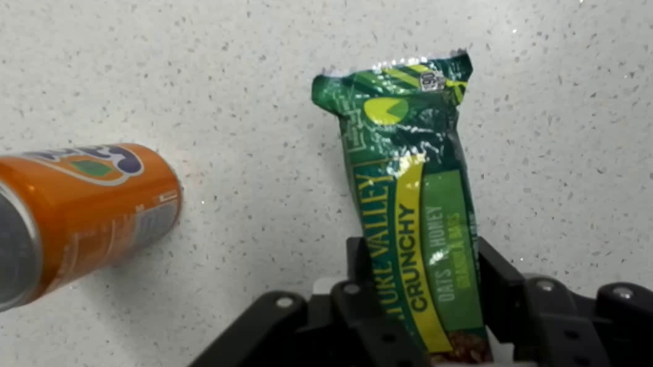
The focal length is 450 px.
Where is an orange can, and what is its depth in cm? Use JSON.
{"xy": [47, 212], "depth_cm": 15.8}
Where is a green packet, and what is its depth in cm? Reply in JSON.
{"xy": [393, 102], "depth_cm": 14.2}
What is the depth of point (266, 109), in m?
0.24
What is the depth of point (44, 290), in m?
0.17
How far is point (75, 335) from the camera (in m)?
0.28
